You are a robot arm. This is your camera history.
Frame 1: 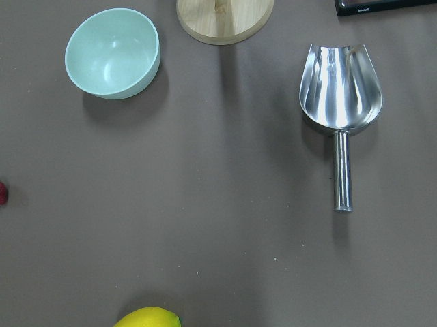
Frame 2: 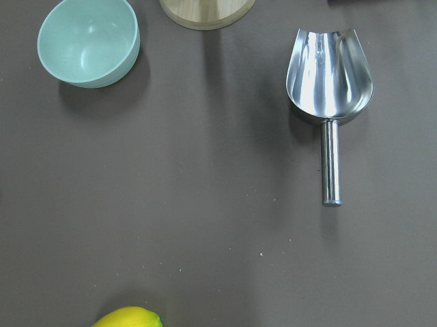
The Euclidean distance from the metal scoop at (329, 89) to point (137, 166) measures 25.6 cm.
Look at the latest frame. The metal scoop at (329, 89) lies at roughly 37.6 cm from the camera.
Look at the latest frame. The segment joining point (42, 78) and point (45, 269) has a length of 26.8 cm.
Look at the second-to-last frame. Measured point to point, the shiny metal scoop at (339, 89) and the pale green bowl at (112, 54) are 33.2 cm apart.
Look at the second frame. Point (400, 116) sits 38.2 cm from the camera.
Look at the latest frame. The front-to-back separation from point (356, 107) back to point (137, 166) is 5.6 cm.
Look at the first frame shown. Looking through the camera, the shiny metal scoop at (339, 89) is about 40.1 cm away.
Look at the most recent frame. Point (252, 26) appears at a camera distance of 43.7 cm.
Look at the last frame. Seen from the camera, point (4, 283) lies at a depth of 39.5 cm.
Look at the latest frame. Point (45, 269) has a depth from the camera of 39.2 cm.
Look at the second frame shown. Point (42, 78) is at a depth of 45.9 cm.
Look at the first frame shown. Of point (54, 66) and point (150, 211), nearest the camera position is point (150, 211).
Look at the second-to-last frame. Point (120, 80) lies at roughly 47.1 cm from the camera.
